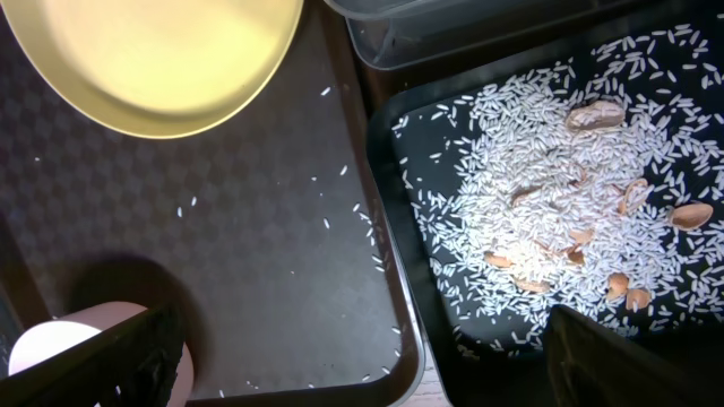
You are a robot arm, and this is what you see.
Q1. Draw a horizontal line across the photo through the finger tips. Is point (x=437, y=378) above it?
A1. no

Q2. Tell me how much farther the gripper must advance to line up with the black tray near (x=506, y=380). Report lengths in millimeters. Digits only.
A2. 89

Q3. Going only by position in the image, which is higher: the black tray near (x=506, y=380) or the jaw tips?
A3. the jaw tips

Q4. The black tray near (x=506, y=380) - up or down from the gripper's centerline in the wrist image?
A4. down

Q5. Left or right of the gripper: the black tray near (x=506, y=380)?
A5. right

